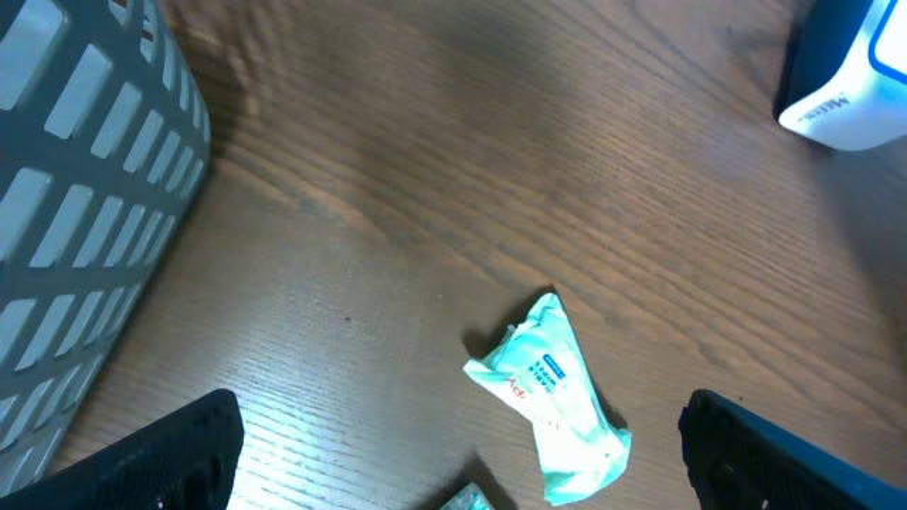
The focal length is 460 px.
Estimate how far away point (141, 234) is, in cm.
19.4
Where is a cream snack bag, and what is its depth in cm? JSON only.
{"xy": [533, 373], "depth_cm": 27.6}
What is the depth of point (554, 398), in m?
0.276
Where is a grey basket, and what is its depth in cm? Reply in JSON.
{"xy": [105, 128], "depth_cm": 13.4}
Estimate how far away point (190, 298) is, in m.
0.271
